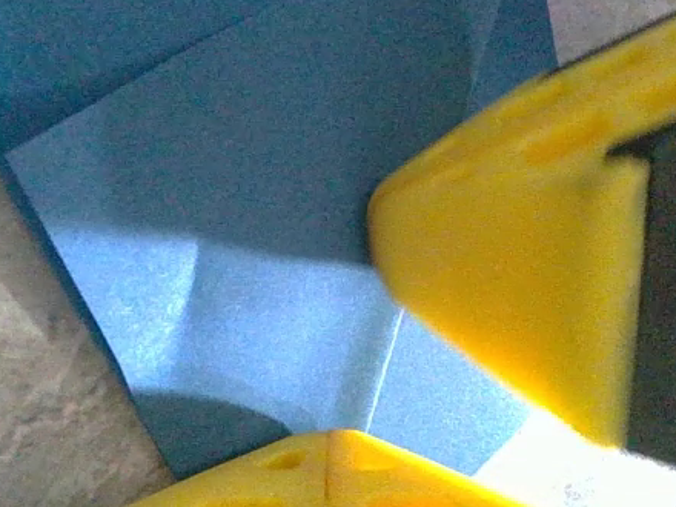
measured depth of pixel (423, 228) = 7.9 cm
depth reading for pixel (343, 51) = 8.2 cm
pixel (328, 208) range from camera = 8.5 cm
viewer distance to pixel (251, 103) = 7.5 cm
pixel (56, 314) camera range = 6.6 cm
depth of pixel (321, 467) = 7.8 cm
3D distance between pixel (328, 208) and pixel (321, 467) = 3.5 cm
